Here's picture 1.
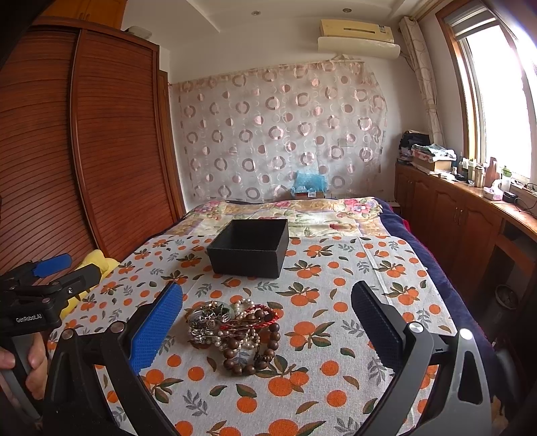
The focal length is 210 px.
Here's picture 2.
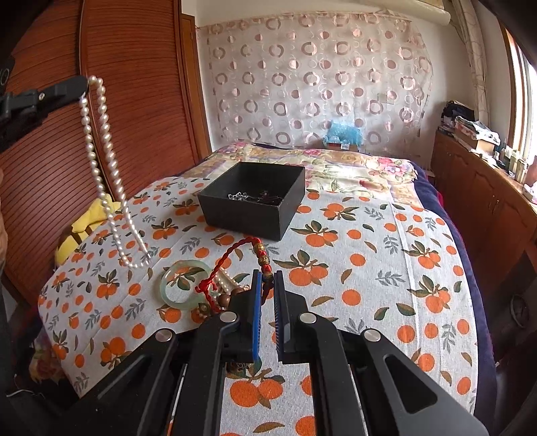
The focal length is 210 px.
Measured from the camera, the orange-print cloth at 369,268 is 0.7 ft away.
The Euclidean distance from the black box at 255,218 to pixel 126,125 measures 3.2 ft.
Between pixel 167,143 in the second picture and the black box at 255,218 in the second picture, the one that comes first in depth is the black box at 255,218 in the second picture.
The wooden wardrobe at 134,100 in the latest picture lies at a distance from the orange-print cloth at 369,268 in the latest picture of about 3.9 ft.
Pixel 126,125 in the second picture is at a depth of 2.5 ft.
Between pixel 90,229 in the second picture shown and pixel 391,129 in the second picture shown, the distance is 7.4 ft.
